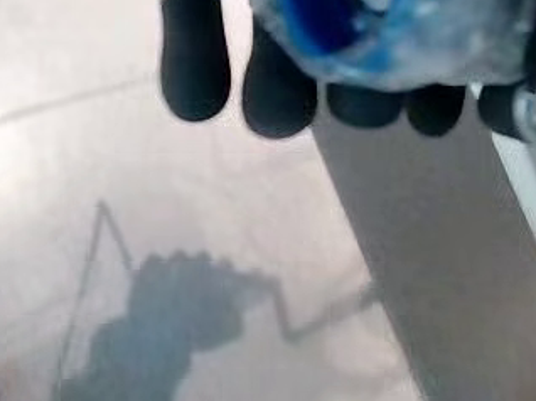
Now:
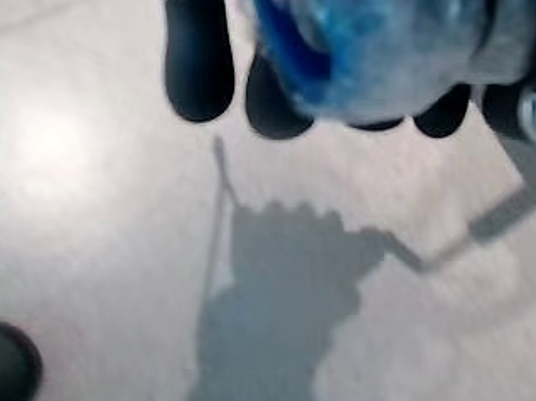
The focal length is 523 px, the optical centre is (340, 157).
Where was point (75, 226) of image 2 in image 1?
[22, 284]
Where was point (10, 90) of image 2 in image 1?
out of view
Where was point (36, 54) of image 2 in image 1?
[13, 144]
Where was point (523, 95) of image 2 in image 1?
on the gripper
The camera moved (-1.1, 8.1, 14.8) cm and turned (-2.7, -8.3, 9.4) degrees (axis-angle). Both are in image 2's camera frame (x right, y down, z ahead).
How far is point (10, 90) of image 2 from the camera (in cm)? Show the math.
Match in image 1: out of view, so can't triangulate
Depth by eye ~ 36.4 cm
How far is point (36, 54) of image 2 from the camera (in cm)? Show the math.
Match in image 1: (13, 144)
Lens distortion: small
Corrected for the turn = (13, 144) rotated by (2.7, 8.3, -9.4) degrees = (110, 165)
Parallax in y = 165 - 54 = 111 px
Pixels from centre = 165 - 157 = 8 px
Depth = (focal length * move down - pixels from centre * move ahead) / parallax = (523 * 8.1 - 8 * 14.8) / 111 = (4236.3 - 118.4) / 111 = 4117.9 / 111 = 37.1 cm
